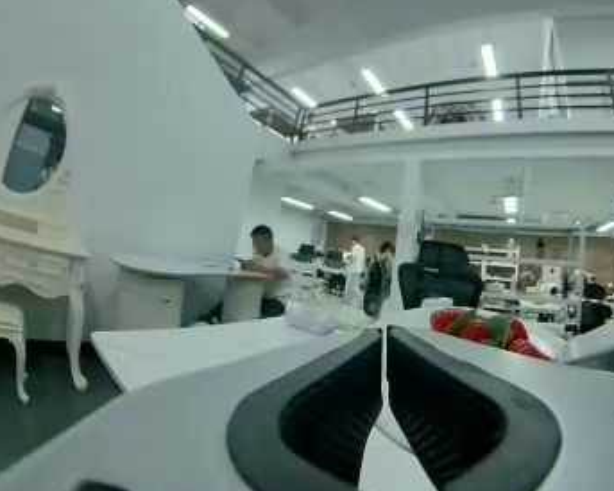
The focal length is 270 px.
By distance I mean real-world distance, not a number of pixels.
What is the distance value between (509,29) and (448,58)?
1554 millimetres

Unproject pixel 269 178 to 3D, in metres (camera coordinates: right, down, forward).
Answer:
(-0.889, -1.507, 6.152)

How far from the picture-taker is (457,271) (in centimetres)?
132.2

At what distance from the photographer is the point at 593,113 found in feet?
6.562

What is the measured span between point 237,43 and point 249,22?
3.334 ft

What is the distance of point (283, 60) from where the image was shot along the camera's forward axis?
5913 mm

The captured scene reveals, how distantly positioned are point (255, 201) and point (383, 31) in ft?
14.686

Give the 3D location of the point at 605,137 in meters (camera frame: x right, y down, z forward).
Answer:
(3.342, -1.116, 1.724)

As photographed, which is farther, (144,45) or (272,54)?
(272,54)

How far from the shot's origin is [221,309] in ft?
8.227

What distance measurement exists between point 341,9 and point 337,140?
9.639ft

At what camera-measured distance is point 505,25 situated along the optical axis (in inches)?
124.16

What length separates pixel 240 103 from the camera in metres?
2.372

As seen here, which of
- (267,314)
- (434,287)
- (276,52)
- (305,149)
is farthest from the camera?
(276,52)

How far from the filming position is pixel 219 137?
7.479 ft

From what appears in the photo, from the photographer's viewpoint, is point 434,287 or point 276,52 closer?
point 434,287

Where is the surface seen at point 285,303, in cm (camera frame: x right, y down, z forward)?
(-20.2, 53.2, 254.4)

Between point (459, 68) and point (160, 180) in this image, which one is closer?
point (160, 180)

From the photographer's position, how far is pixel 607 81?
167.9cm

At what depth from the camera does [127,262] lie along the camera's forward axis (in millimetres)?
1521

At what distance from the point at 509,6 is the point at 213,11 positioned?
6.400 metres

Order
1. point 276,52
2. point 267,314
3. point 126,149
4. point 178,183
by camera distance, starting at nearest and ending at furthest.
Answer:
point 126,149 → point 178,183 → point 267,314 → point 276,52

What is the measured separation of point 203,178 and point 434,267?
75.10 inches
